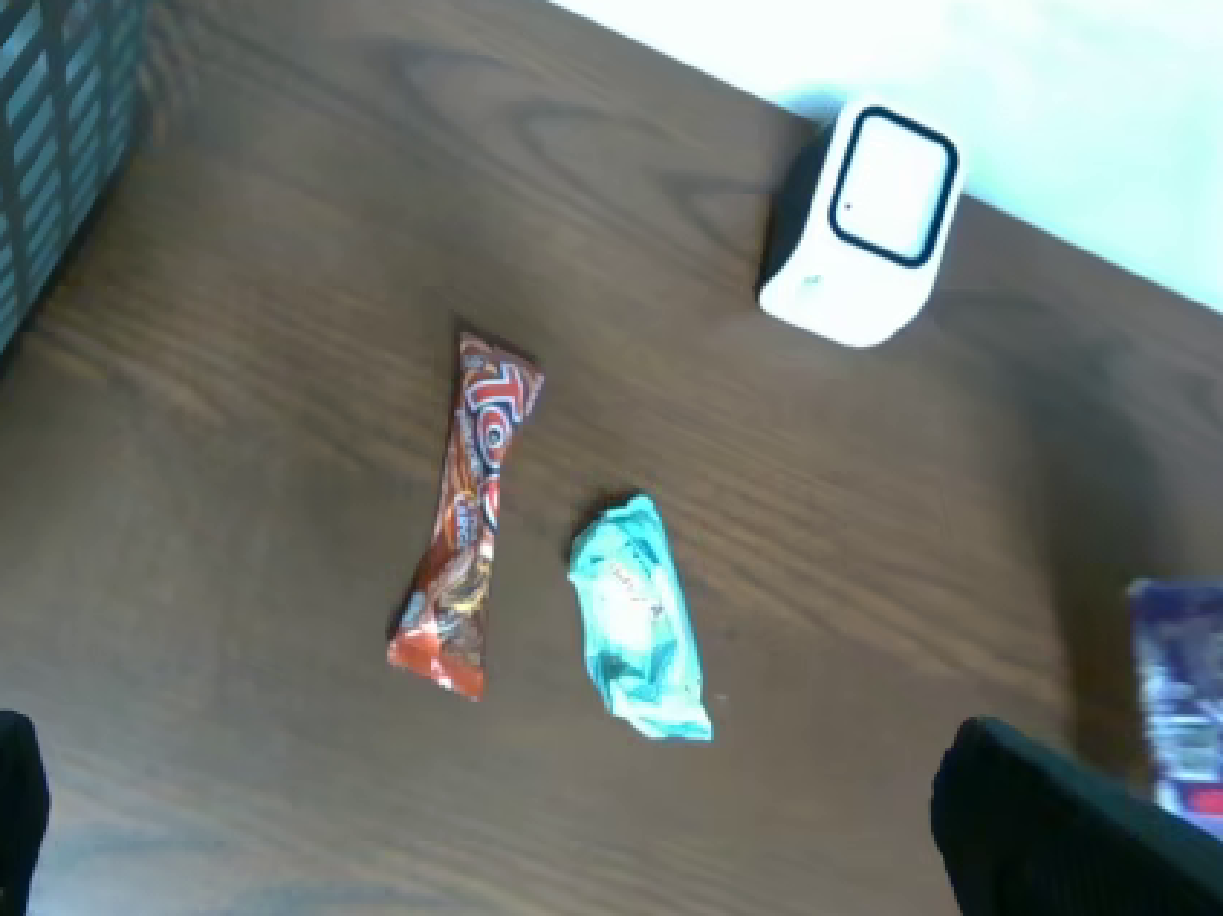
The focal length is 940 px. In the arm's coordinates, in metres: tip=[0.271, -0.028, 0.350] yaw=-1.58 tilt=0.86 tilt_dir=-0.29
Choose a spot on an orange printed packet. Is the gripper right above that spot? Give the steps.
Orange printed packet: pixel (435, 648)
Spot straight below the gripper: (228, 779)
Offset right in the picture ≈ 0.089 m
Offset up in the picture ≈ 0.061 m
Picture right, in the arm's axes = (cos(yaw), sin(yaw)) = (cos(-1.58), sin(-1.58)) = (-0.009, -1.000)
Picture up, in the arm's axes = (-sin(yaw), cos(yaw)) = (1.000, -0.009)
Move = offset right · picture right + offset up · picture up = 0.089 · (-0.009, -1.000) + 0.061 · (1.000, -0.009) = (0.060, -0.090) m
New position = tip + move = (0.271, -0.028) + (0.060, -0.090) = (0.331, -0.118) m
Distance to move = √(0.060² + (-0.090)²) = 0.108 m
Lined up (within 0.02 m)? 0.108 ≥ 0.02, so no
